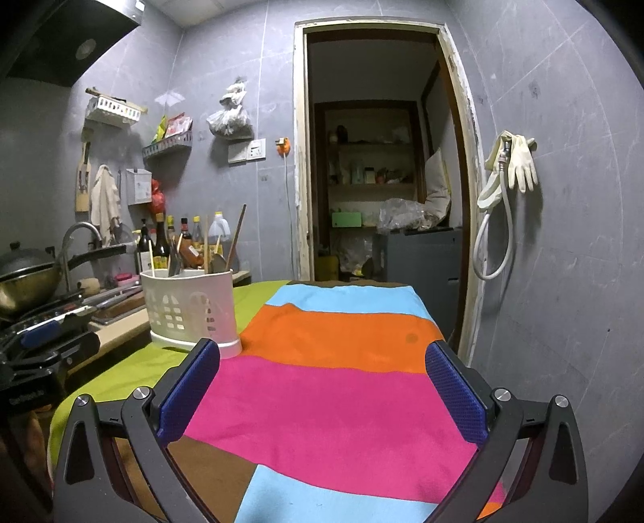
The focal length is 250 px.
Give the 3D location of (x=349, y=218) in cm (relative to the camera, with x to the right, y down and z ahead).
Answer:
(25.6, -42.6, 204.9)

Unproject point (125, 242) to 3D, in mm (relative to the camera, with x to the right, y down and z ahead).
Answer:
(-852, -115, 839)

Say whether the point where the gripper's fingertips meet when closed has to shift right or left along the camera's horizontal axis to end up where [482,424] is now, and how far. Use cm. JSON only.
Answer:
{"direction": "right", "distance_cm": 4.9}

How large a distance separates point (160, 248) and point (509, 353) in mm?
1440

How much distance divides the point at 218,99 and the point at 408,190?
1.723 meters

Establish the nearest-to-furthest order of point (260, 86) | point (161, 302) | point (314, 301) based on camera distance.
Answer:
1. point (161, 302)
2. point (314, 301)
3. point (260, 86)

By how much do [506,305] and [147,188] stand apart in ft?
5.316

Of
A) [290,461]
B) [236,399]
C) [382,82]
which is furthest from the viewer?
[382,82]

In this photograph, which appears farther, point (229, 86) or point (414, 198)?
point (414, 198)

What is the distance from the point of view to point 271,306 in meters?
0.522

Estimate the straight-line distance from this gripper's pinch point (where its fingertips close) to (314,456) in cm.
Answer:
12.3

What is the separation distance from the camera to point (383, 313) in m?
0.473

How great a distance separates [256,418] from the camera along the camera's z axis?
211mm

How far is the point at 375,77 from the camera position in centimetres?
158.2

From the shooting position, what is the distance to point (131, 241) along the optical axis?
871 mm

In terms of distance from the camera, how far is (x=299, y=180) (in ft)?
3.028

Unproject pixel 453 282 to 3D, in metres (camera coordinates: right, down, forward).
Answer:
(0.753, 0.078, 1.250)

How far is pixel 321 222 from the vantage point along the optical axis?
2.115 metres

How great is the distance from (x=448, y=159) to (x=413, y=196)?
63.3 centimetres

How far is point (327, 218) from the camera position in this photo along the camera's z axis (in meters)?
2.123

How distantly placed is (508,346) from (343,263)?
63.22 inches

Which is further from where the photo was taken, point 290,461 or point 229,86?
point 229,86

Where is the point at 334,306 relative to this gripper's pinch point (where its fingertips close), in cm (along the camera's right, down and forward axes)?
(3.0, 4.4, 40.0)

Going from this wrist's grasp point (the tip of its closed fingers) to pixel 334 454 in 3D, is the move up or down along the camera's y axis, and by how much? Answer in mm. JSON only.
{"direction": "down", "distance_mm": 118}

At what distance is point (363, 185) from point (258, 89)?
4.613 ft

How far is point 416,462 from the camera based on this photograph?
143mm

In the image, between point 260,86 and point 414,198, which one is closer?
point 260,86
